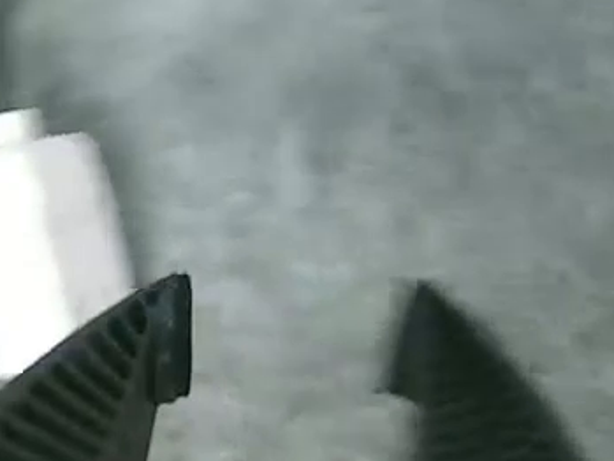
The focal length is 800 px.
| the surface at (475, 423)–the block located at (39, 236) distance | 4.4 in |
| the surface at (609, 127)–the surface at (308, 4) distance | 3.1 in |
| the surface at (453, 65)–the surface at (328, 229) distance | 2.0 in |
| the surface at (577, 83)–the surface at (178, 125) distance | 3.9 in |
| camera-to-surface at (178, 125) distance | 7.6 in |
